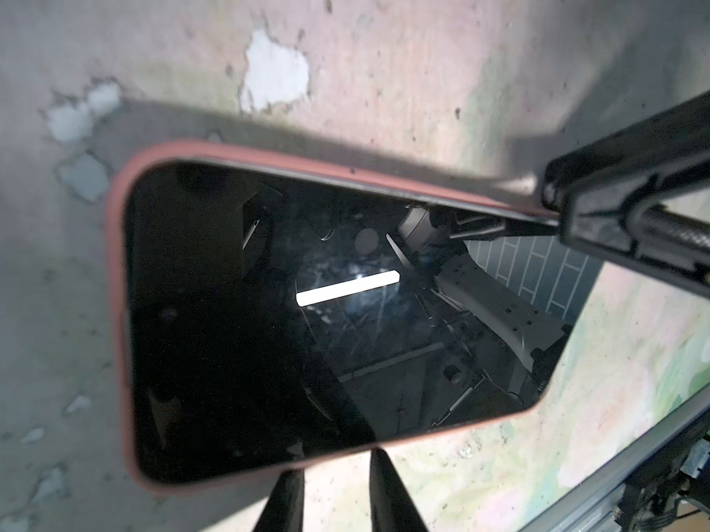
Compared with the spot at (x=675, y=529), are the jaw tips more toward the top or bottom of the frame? top
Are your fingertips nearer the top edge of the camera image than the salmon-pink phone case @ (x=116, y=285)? no
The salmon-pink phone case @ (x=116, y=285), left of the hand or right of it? left
